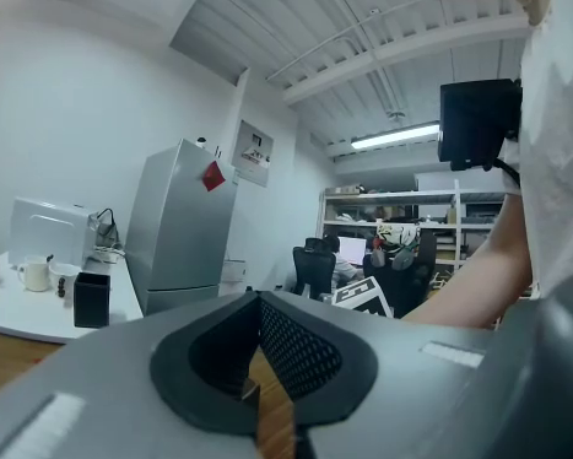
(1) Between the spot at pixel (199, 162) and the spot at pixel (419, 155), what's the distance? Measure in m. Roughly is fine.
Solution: 3.5 metres
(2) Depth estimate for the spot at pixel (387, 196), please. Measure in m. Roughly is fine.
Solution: 2.6 metres
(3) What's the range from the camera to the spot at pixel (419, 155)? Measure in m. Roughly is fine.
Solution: 2.8 metres
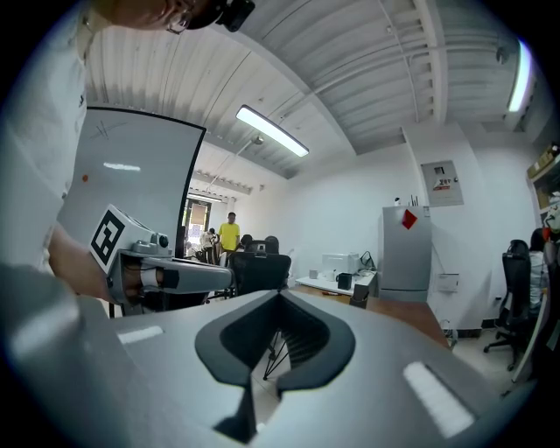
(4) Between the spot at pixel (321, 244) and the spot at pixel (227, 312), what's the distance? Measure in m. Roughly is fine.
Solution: 2.5 metres
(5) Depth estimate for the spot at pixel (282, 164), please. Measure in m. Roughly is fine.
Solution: 2.9 metres
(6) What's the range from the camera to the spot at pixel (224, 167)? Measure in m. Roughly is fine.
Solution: 3.1 metres
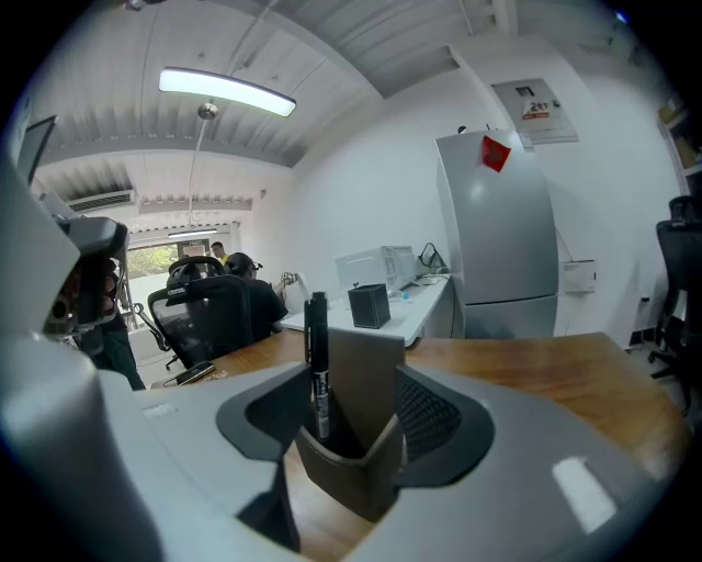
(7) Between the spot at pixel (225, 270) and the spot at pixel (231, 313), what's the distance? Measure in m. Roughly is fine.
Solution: 0.2 metres
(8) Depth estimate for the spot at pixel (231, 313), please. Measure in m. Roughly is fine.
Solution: 0.6 metres
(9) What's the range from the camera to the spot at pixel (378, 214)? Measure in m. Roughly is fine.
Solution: 1.6 metres
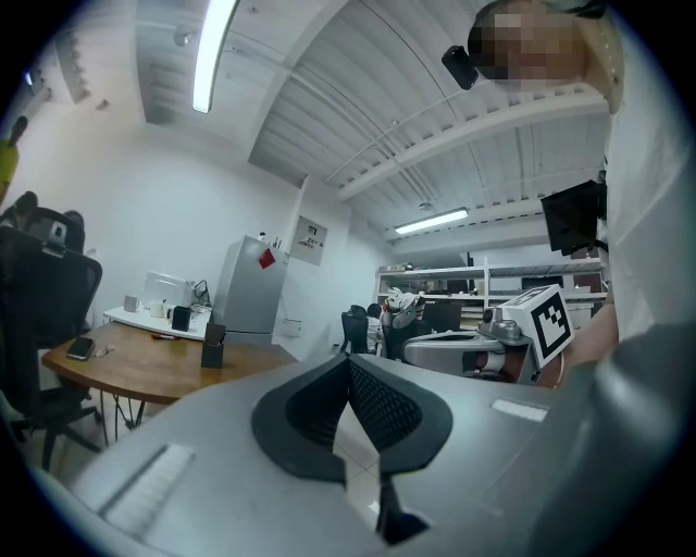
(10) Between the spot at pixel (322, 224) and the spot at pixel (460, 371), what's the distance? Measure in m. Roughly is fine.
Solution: 2.4 metres
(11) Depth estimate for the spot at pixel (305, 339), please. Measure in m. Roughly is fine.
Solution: 2.1 metres
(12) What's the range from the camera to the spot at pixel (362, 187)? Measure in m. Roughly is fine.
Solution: 2.2 metres
